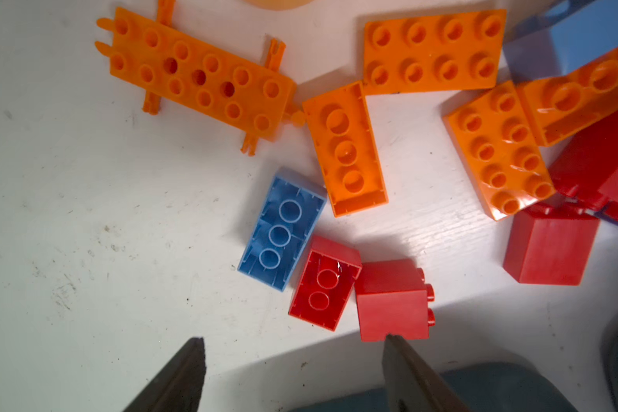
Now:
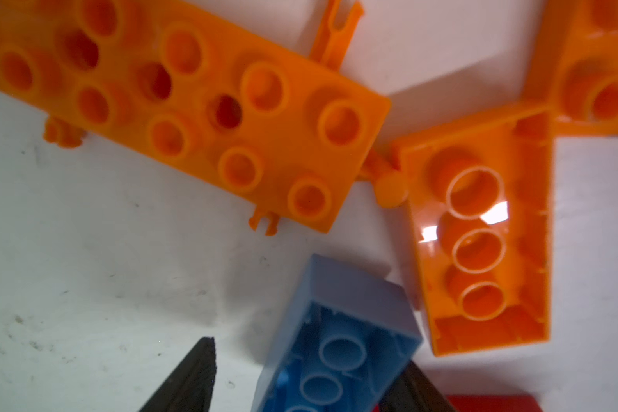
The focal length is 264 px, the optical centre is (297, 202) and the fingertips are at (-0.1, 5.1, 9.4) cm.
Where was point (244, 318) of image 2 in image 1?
[239, 216]
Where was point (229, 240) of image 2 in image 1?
[231, 164]
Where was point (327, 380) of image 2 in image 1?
[282, 229]
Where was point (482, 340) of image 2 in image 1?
[357, 206]
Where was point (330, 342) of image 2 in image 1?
[284, 203]
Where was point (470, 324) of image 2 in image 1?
[353, 200]
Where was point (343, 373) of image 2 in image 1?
[291, 224]
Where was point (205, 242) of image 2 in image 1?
[218, 165]
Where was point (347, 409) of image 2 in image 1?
[291, 249]
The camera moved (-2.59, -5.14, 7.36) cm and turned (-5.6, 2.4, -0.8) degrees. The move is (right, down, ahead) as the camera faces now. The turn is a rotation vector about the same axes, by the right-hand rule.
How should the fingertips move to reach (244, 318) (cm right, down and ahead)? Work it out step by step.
Same point in image 1: (239, 216)
Lens distortion: small
With the camera's turn undone = (239, 216) rotated by (5.6, -2.4, 0.8) degrees = (227, 189)
Shift in y = 189 - 318 = -129 px
Pixels from centre = 189 - 202 = -13 px
Depth = (focal length * move down - pixels from centre * move ahead) / shift = (264 * (-5.14) - (-13) * 7.36) / (-129) = (-1356.96 - (-95.68)) / (-129) = -1261.28 / (-129) = 9.8 cm
Right of the camera ≈ -2.0 cm
Down from the camera ≈ 4.0 cm
Offset = (right, down, depth) - fingertips = (-2.0, 4.0, 9.8) - (-0.1, 5.1, 9.4) = (-1.9, -1.1, 0.4) cm
Between the fingers? maybe
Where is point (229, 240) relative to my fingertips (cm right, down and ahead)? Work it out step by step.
Same point in image 1: (231, 164)
Lens distortion: small
With the camera's turn undone = (231, 164) rotated by (5.6, -2.4, 0.8) degrees = (218, 136)
Shift in y = 136 - 240 = -104 px
Pixels from centre = 136 - 202 = -66 px
Depth = (focal length * move down - pixels from centre * move ahead) / shift = (264 * (-5.14) - (-66) * 7.36) / (-104) = (-1356.96 - (-485.76)) / (-104) = -871.2 / (-104) = 8.4 cm
Right of the camera = (x - centre x) * depth / focal length = (229 - 297) * 8.4 / 264 = -2.2 cm
Down from the camera = (y - centre y) * depth / focal length = (240 - 202) * 8.4 / 264 = 1.2 cm
Offset = (right, down, depth) - fingertips = (-2.2, 1.2, 8.4) - (-0.1, 5.1, 9.4) = (-2.1, -3.9, -1.0) cm
Between the fingers? no
